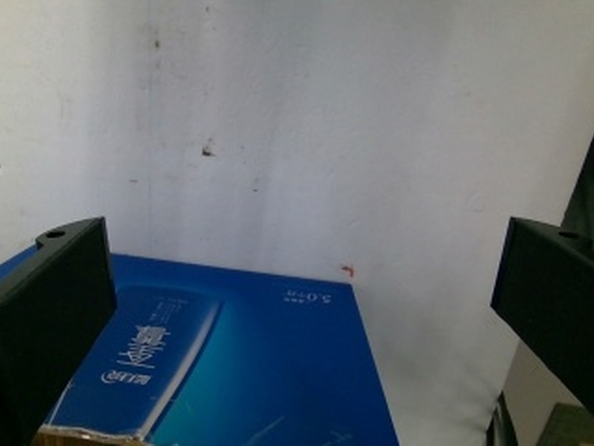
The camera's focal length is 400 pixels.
In this photo, does the point at [240, 320] lie less than 10 cm from the point the shot was taken from?
nope

In this photo, does the point at [195, 288] lie less than 10 cm from the point the shot was taken from?
nope

In this photo, does the point at [60, 359] lie less than 10 cm from the point the shot was taken from?
yep

